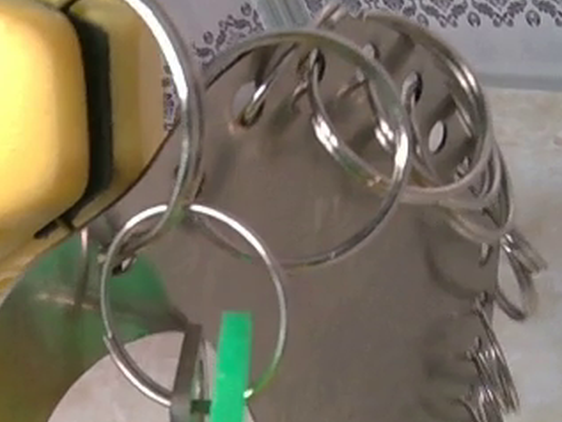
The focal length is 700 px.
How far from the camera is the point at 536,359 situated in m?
0.400

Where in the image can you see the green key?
(229,406)

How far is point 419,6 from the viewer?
0.710 meters

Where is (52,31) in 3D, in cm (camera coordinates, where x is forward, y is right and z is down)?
(5.6, -1.8, -1.4)

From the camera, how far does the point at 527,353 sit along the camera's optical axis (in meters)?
0.405

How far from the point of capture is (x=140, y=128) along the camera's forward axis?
62 millimetres

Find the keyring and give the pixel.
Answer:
(195, 304)

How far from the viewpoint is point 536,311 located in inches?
16.79

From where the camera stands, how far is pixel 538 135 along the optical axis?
564 millimetres

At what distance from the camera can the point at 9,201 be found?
5.7cm

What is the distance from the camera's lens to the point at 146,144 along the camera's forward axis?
0.063 metres

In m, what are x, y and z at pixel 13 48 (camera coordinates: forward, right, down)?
(0.055, -0.021, -0.013)
